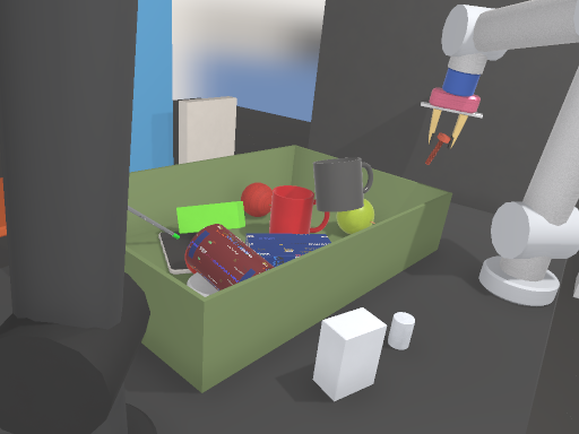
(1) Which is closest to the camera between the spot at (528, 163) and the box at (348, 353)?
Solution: the box at (348, 353)
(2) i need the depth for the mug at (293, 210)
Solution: approx. 82.4 cm
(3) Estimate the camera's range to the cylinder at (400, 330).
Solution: approx. 59.7 cm
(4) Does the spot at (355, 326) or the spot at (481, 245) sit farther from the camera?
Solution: the spot at (481, 245)
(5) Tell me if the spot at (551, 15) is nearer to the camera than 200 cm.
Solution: yes
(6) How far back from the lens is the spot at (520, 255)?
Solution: approx. 73.4 cm
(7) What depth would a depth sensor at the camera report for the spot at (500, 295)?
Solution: approx. 76.4 cm
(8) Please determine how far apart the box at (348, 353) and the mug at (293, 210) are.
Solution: approx. 37.7 cm
